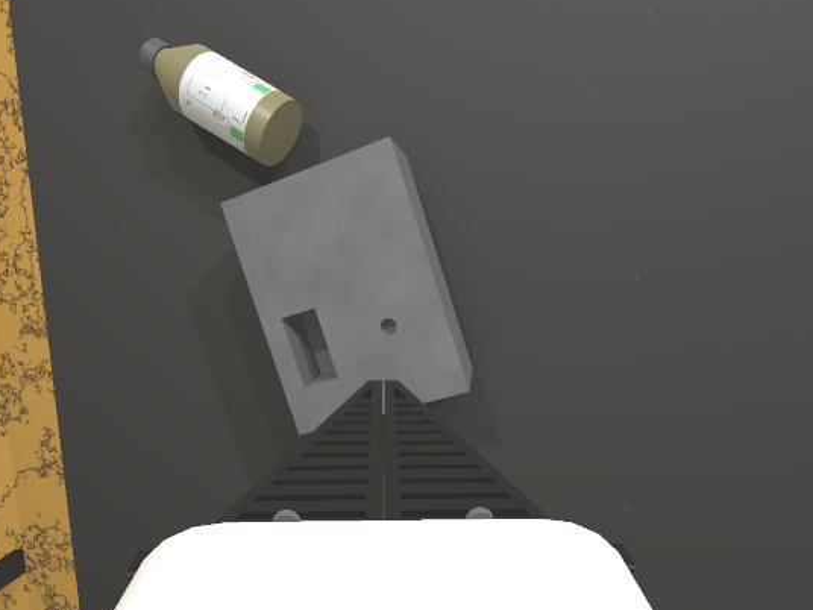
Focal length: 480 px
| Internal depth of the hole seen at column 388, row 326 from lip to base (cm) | 0.7 |
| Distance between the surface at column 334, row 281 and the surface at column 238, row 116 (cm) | 14.9 |
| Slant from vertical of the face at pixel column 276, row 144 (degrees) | 0 |
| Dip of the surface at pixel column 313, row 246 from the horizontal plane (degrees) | 0 |
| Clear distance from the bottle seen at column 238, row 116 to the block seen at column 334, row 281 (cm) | 2.7 |
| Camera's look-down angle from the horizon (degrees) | 78 |
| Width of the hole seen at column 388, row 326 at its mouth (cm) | 1.2 |
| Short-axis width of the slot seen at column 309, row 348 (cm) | 2.9 |
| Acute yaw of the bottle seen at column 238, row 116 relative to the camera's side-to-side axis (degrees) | 31 |
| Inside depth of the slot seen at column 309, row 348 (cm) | 3.9 |
